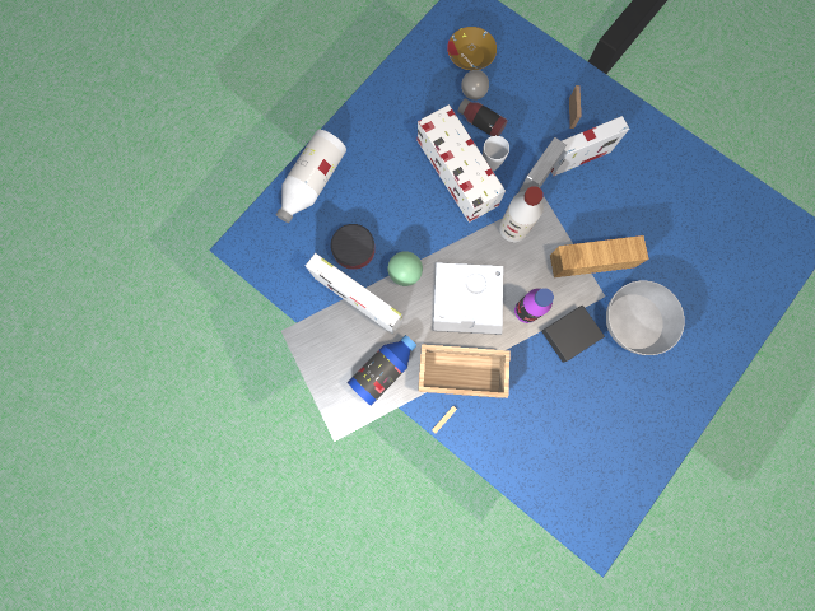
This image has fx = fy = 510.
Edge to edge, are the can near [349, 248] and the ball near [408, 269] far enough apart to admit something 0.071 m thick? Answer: no
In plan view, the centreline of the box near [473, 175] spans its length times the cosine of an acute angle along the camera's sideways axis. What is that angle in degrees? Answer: 60
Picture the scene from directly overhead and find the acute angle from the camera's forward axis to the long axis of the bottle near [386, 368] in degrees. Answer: 45
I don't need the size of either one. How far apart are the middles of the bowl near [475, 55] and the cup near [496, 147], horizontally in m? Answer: 0.249
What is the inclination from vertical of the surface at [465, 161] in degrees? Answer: 90
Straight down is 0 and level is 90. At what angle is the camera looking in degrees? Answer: 11
